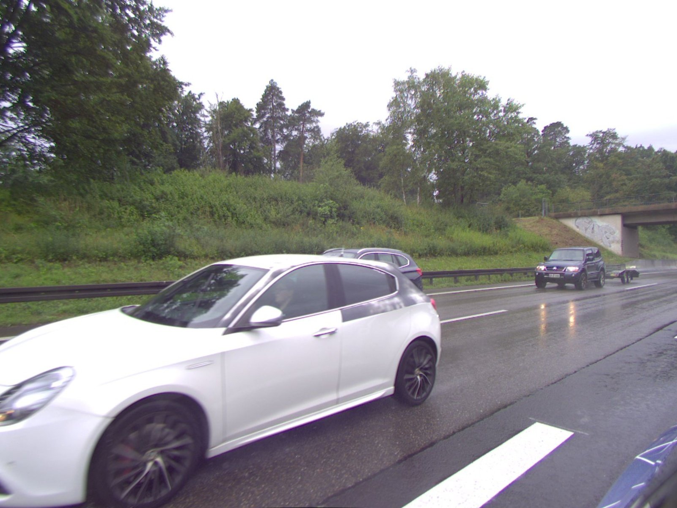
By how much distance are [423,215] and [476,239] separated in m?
4.07

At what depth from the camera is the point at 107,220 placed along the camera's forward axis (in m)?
14.6

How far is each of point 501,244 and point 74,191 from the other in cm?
2565

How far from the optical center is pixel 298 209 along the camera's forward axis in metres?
22.1

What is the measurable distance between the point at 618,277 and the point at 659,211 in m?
27.6

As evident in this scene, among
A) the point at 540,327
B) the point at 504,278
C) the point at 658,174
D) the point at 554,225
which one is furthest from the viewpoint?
the point at 658,174

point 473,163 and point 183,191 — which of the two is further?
point 473,163

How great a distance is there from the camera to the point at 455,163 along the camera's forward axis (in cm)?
3318

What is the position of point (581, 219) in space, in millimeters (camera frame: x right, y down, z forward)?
(26195, -3623, 47137)

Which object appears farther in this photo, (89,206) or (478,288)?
(478,288)

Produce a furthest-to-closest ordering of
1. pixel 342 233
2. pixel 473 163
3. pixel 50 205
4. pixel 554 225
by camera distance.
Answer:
pixel 554 225 > pixel 473 163 > pixel 342 233 > pixel 50 205

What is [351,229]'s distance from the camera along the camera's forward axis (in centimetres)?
2253

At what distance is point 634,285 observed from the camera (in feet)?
69.1

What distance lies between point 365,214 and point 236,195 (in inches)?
332

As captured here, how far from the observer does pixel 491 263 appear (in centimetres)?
2605

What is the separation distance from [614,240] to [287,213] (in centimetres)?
3917

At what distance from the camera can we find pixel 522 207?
67.4 metres

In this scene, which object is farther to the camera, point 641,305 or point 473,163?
point 473,163

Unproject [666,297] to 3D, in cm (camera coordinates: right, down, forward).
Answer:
(1100, 140, 1488)

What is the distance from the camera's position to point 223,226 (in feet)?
56.9

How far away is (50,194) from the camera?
605 inches

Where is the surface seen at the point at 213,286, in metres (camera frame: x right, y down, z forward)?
(-1.26, 0.31, 4.17)

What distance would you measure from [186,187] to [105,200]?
364 cm
